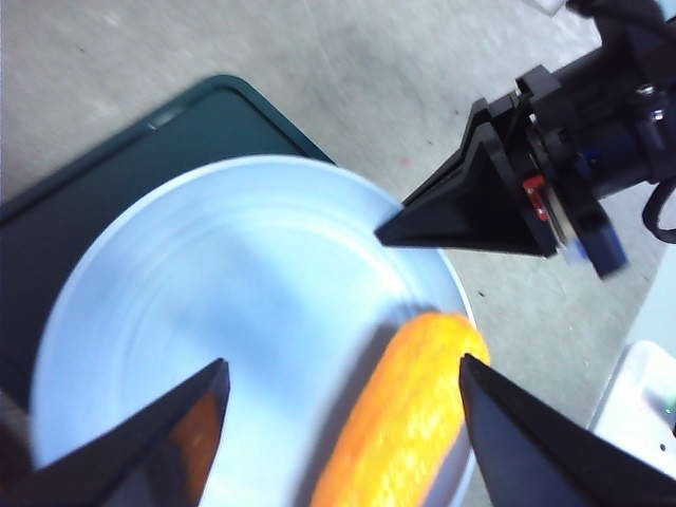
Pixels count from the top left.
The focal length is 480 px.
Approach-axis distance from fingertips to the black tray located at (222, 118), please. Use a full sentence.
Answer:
Counting only the direction the gripper points, the black tray located at (222, 118) is ahead of the jaw tips by 0.300 m.
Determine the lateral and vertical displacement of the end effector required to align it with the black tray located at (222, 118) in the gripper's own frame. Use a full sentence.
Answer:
Aligning the claw with the black tray located at (222, 118) in the gripper's own frame takes 0.102 m to the left and 0.037 m up.
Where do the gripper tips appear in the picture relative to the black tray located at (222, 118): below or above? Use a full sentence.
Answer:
The gripper tips appear below the black tray located at (222, 118) in the picture.
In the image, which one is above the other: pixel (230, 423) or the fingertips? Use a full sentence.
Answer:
In the image, the fingertips are above pixel (230, 423).
